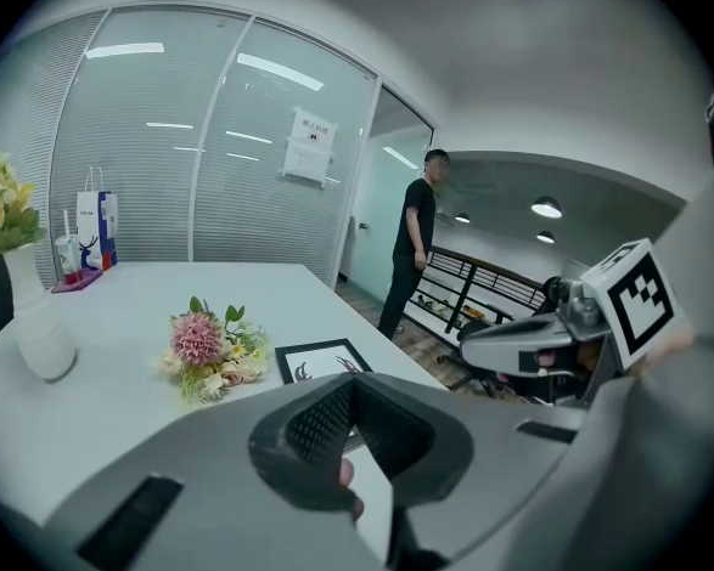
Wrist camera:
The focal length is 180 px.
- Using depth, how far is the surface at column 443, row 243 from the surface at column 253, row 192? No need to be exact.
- 244 inches.
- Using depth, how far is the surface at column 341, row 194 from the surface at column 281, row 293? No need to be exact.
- 46 inches.
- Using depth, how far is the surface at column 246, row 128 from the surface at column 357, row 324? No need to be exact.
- 54 inches.
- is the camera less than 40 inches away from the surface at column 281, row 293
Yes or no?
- Yes.
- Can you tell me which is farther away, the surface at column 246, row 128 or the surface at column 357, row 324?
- The surface at column 246, row 128.
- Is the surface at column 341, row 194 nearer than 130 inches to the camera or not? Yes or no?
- Yes.
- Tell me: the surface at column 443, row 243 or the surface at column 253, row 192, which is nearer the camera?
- The surface at column 253, row 192.
